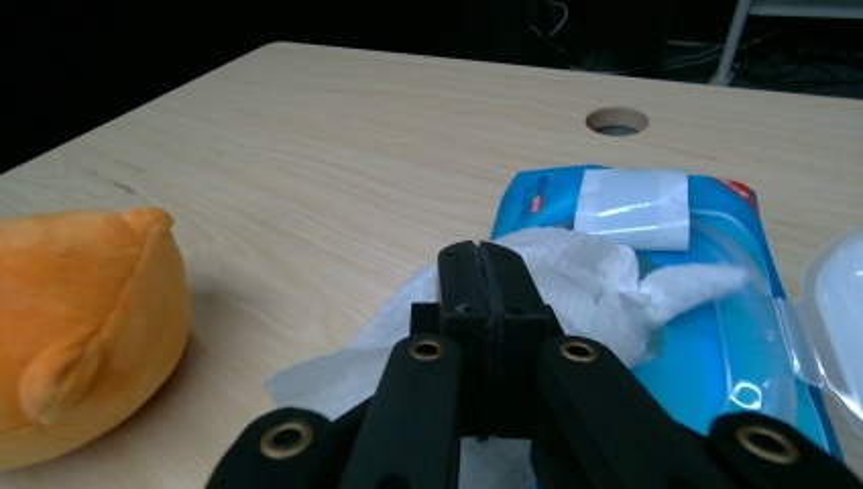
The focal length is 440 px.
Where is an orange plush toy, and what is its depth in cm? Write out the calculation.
Position in the image: (94, 292)
Edges: (94, 210), (94, 437)
Size in pixels = 437 - 210 = 227 px
Physical size ≈ 10.3 cm
Distance = focal length * physical size / size in pixels = 440 * 10.3 / 227 = 20.0 cm
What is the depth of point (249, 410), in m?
0.223
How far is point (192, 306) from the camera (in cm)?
28.3
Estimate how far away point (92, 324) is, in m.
0.183
